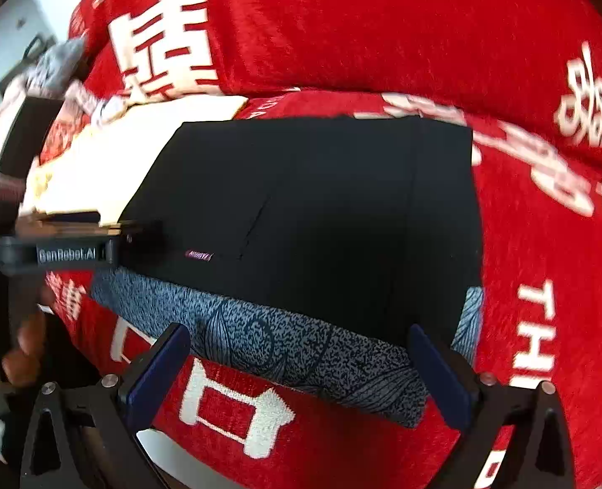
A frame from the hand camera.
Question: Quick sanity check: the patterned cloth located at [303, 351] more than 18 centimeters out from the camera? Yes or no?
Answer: no

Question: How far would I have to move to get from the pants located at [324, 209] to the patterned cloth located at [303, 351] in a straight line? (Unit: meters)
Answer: Best guess: 0.07 meters.

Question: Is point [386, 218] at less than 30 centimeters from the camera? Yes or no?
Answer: yes

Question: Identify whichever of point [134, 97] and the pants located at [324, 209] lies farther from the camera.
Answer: Point [134, 97] sits farther back.

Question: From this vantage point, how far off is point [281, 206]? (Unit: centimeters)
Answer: Roughly 14 centimeters from the viewpoint.

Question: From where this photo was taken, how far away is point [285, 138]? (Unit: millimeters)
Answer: Depth: 173 millimeters.

